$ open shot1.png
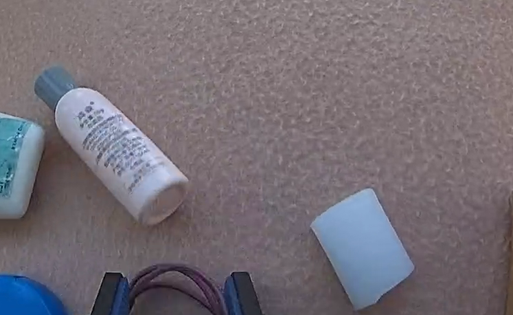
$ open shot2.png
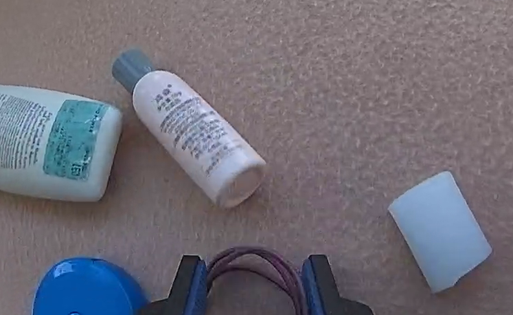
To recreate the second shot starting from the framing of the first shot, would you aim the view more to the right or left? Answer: left
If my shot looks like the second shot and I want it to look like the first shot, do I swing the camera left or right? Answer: right
